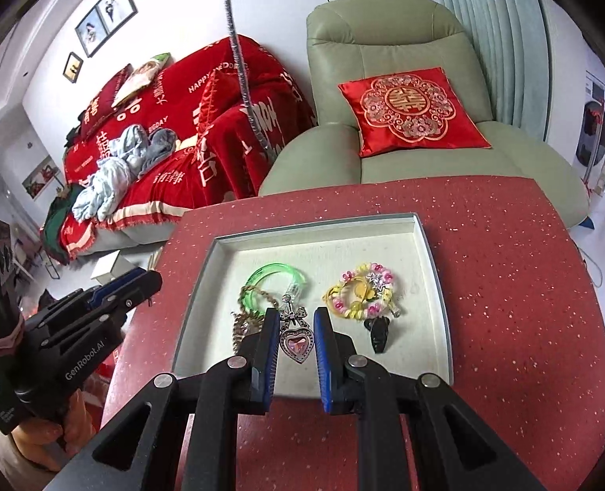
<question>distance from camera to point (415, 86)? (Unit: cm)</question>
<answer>61.2</answer>
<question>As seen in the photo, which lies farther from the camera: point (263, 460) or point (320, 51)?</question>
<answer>point (320, 51)</answer>
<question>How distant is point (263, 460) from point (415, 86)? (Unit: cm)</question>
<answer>95.9</answer>
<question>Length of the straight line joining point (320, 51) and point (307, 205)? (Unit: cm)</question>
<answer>82.5</answer>
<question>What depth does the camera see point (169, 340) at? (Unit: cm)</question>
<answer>29.5</answer>
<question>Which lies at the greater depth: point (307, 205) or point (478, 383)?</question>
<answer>point (307, 205)</answer>
